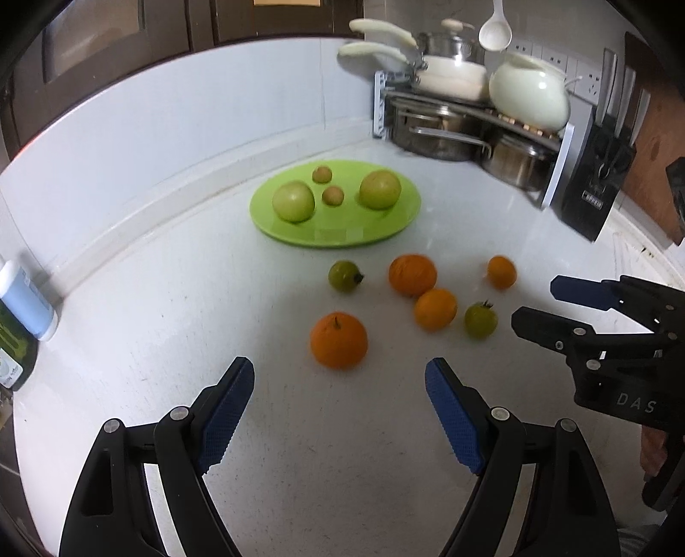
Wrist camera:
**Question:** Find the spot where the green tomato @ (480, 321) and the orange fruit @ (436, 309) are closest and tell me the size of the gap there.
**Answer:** 0.9 centimetres

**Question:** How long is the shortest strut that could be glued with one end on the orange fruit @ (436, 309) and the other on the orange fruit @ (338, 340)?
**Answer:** 4.7 centimetres

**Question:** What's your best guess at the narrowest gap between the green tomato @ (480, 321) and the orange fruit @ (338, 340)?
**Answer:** 8.6 centimetres

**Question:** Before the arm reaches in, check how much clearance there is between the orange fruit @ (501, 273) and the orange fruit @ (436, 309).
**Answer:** 6.4 centimetres

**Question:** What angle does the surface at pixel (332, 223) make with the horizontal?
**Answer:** 4 degrees

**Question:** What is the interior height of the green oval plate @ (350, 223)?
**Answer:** 1.5 centimetres

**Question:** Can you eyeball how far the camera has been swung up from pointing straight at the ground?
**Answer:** 43 degrees

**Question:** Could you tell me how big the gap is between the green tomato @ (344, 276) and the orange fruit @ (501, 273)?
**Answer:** 12.6 centimetres

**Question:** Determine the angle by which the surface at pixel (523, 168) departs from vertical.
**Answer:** 4 degrees

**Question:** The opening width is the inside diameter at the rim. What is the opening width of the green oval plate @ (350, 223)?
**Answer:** 20.0 centimetres

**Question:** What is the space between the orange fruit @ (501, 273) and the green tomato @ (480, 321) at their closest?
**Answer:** 4.7 centimetres

